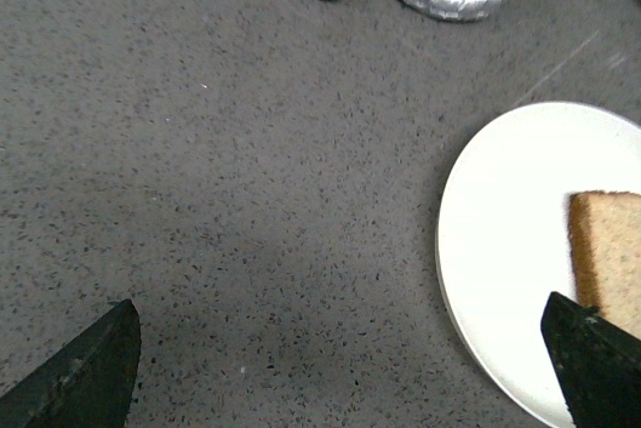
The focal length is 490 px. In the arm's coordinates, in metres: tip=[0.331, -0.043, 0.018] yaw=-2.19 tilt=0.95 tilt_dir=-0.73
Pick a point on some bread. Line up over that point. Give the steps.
Bread: at (623, 233)
Spot straight below the gripper: (260, 380)
Gap right in the image ≈ 0.200 m
Gap up in the image ≈ 0.083 m
Image right, in the arm's axes = (cos(yaw), sin(yaw)) = (cos(-2.19), sin(-2.19)) = (-0.580, -0.814)
Image up, in the arm's axes = (-sin(yaw), cos(yaw)) = (0.814, -0.580)
Move = gap right · image right + gap up · image up = 0.200 · (-0.580, -0.814) + 0.083 · (0.814, -0.580) = (-0.048, -0.211) m
New position = tip + move = (0.331, -0.043) + (-0.048, -0.211) = (0.283, -0.254) m
Distance to move = √((-0.048)² + (-0.211)²) = 0.216 m
Lined up before the move (within 0.02 m)? 0.216 ≥ 0.02, so no
